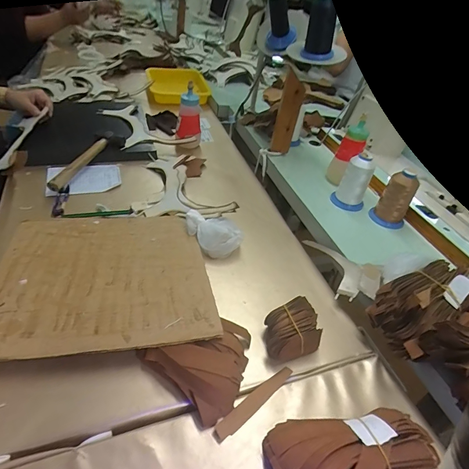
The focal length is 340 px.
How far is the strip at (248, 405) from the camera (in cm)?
40.0
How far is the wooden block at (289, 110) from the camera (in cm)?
76.6
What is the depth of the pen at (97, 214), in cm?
61.1
